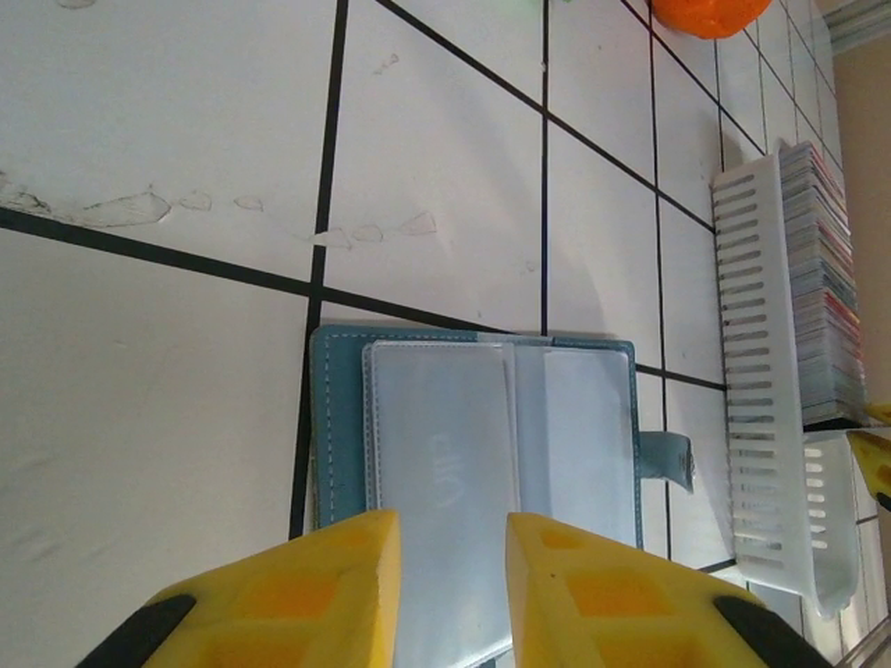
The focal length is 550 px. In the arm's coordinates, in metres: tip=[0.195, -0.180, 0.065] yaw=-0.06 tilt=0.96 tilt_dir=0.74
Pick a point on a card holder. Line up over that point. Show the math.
Card holder: at (336, 418)
Where the gripper would land: (284, 505)
Error right in the picture ≈ 0.012 m
Error up in the picture ≈ 0.022 m
Picture right, in the arm's axes = (cos(yaw), sin(yaw)) = (cos(-0.06), sin(-0.06)) = (0.998, -0.060)
Picture up, in the arm's axes = (-sin(yaw), cos(yaw)) = (0.060, 0.998)
Move = error right · picture right + error up · picture up = 0.012 · (0.998, -0.060) + 0.022 · (0.060, 0.998) = (0.013, 0.021) m
Goal = tip + move = (0.195, -0.180) + (0.013, 0.021) = (0.208, -0.159) m
Length of the move = √(0.013² + 0.021²) = 0.025 m
Lined up to begin with (within 0.02 m)? 0.025 ≥ 0.02, so no
